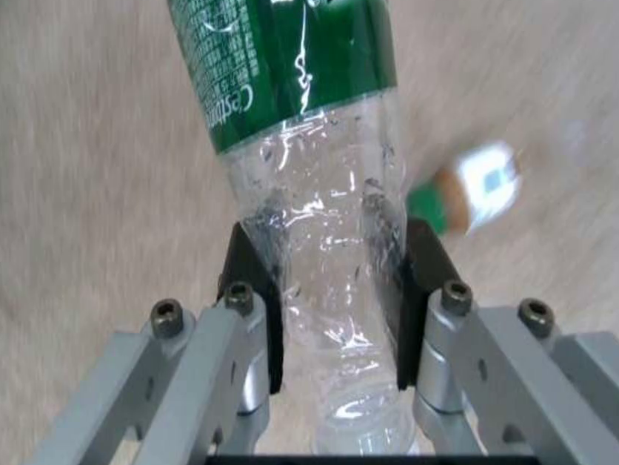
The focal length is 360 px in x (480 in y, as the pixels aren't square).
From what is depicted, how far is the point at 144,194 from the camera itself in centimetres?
32.9

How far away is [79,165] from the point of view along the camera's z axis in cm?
31.9

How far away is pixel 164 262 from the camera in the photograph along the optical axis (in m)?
0.33

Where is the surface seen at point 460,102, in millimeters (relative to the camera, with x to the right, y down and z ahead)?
(161, -105, 392)

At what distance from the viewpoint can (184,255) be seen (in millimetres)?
335

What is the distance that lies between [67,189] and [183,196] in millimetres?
103

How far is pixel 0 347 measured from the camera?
305mm

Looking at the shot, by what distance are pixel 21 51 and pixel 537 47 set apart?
0.52 metres

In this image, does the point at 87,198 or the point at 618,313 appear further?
the point at 618,313

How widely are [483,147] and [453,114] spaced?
0.04 meters

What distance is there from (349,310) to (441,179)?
10.43 inches

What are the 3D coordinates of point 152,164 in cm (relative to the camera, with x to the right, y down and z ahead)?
(-14.7, -4.8, 33.1)

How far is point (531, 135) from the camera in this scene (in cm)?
40.6

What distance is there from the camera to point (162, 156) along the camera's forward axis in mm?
332

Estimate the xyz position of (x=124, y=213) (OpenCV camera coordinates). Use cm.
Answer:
(-17.1, -1.3, 32.5)

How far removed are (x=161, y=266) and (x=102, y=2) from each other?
0.19 m

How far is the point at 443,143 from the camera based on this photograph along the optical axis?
1.272 feet

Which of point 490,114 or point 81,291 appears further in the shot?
point 490,114

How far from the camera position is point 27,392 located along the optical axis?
1.011 feet

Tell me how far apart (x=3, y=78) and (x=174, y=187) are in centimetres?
16.4

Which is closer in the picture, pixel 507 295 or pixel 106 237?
pixel 106 237
